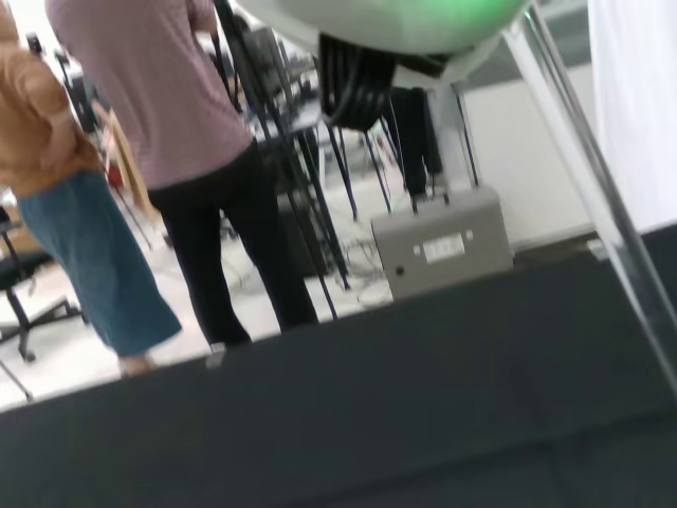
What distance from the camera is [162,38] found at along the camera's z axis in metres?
1.625

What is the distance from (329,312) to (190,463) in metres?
2.088

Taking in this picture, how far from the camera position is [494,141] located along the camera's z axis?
2395 millimetres

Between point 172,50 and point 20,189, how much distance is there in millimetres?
749

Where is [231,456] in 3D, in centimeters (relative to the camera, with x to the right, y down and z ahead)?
(-10.6, 19.3, 62.2)

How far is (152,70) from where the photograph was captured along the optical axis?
1644mm

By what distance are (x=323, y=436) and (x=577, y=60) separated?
1.969 metres

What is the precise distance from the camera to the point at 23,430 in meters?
0.816

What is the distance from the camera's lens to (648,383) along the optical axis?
0.535 meters

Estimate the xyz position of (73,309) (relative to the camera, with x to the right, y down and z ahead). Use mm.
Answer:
(-1508, 307, 3667)

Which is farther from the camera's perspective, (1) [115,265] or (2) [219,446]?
(1) [115,265]

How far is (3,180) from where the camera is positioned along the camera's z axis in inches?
78.94

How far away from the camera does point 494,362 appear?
0.633m

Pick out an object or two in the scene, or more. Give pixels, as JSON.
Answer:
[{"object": "glass rod", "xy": [603, 192]}]

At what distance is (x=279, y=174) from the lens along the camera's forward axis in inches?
110.67

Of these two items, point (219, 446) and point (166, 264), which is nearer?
point (219, 446)

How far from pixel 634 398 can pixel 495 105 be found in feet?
6.434

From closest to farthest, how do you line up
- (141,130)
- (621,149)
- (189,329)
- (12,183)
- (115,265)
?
(621,149) < (141,130) < (12,183) < (115,265) < (189,329)
